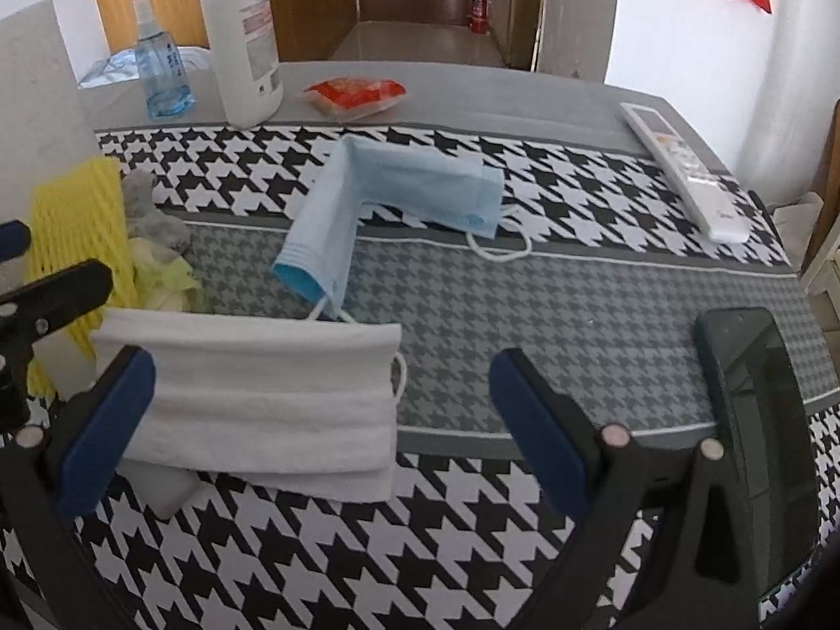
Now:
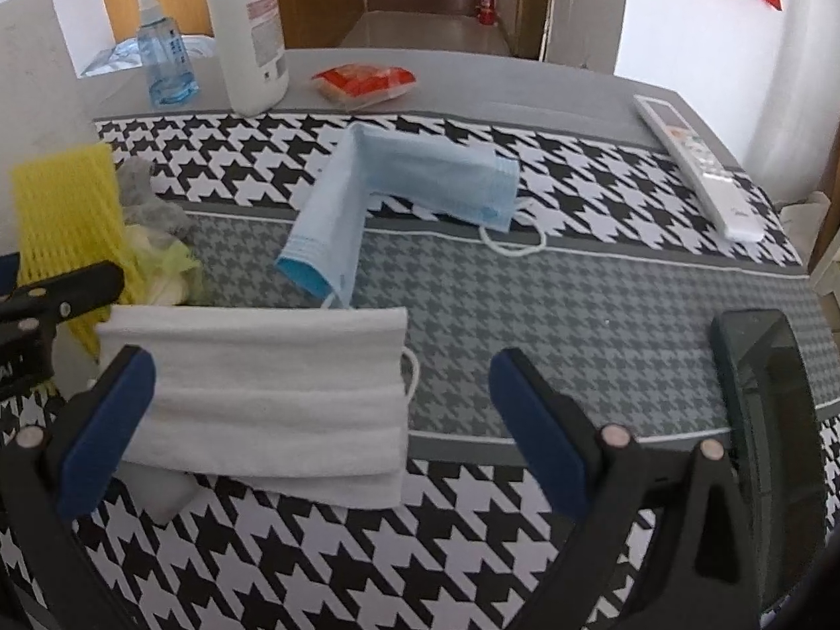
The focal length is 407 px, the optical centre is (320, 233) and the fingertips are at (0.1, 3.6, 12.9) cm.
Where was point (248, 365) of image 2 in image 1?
[245, 367]
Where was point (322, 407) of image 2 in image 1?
[316, 407]
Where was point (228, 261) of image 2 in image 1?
[225, 269]
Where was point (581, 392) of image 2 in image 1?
[566, 389]
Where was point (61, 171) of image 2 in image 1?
[70, 185]
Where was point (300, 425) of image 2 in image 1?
[295, 424]
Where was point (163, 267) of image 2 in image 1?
[163, 280]
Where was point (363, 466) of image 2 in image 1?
[355, 463]
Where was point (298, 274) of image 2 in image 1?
[292, 279]
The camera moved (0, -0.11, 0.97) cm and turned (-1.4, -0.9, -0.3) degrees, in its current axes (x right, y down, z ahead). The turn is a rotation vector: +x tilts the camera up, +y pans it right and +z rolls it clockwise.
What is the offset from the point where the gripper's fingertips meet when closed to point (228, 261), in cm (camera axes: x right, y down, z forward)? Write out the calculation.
Same point in image 1: (225, 269)
Lens distortion: small
With the camera's turn undone = (225, 269) rotated by (1.4, 0.9, 0.3) degrees = (232, 258)
Disparity in x = 232 - 228 = 4 px, too small to triangulate
Depth by eye ≈ 20.8 cm
Right of the camera = (x - centre x) * depth / focal length = (228 - 320) * 20.8 / 407 = -4.7 cm
Down from the camera = (y - centre y) * depth / focal length = (261 - 233) * 20.8 / 407 = 1.4 cm
From the fingertips = (right, down, depth) - fingertips = (-4.7, 1.4, 20.8) - (0.1, 3.6, 12.9) = (-4.8, -2.2, 7.9) cm
Would the fingertips close on that exact spot? no
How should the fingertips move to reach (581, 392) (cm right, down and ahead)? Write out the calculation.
Same point in image 1: (566, 389)
Lens distortion: too large to triangulate
Depth by eye ≈ 13.2 cm
Right of the camera ≈ 10.7 cm
Down from the camera ≈ 6.5 cm
From the fingertips = (right, down, depth) - fingertips = (10.7, 6.5, 13.2) - (0.1, 3.6, 12.9) = (10.6, 2.9, 0.3) cm
Would the fingertips close on that exact spot? no
